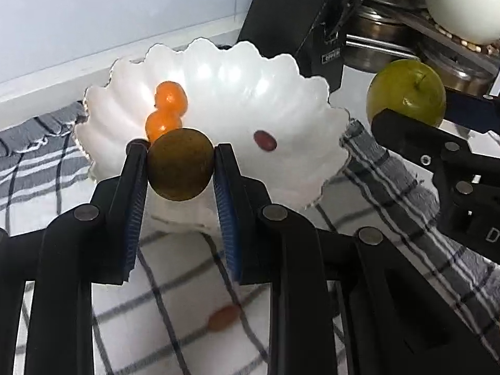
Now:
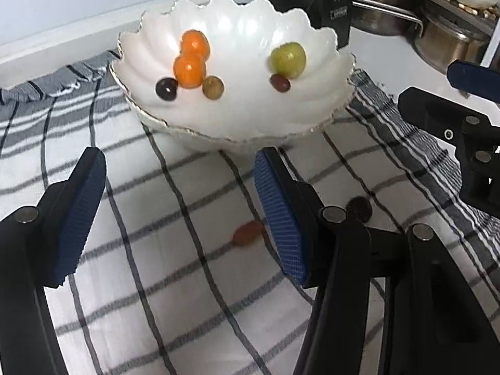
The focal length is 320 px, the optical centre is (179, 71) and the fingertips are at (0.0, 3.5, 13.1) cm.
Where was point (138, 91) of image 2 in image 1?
[106, 154]
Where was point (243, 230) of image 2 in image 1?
[220, 314]
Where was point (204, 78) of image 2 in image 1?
[179, 136]
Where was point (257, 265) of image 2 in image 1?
[233, 351]
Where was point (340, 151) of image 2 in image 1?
[330, 218]
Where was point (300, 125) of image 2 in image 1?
[287, 192]
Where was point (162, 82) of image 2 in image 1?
[132, 144]
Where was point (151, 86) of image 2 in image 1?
[121, 148]
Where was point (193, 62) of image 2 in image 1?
[167, 121]
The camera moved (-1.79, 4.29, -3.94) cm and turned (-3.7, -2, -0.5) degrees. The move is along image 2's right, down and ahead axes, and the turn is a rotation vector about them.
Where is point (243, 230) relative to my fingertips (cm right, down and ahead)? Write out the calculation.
Same point in image 1: (220, 314)
Lens distortion: too large to triangulate
Depth by eye ≈ 24.5 cm
Right of the camera ≈ 5.4 cm
Down from the camera ≈ 13.5 cm
Offset = (right, down, depth) - fingertips = (5.4, 13.5, 24.5) - (0.0, 3.5, 13.1) = (5.4, 10.0, 11.4) cm
If I closed now, would that point be between the fingertips? no
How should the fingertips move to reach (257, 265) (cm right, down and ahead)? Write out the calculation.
Same point in image 1: (233, 351)
Lens distortion: too large to triangulate
Depth by eye ≈ 22.7 cm
Right of the camera ≈ 6.5 cm
Down from the camera ≈ 16.3 cm
Offset = (right, down, depth) - fingertips = (6.5, 16.3, 22.7) - (0.0, 3.5, 13.1) = (6.5, 12.8, 9.6) cm
If I closed now, would that point be between the fingertips? no
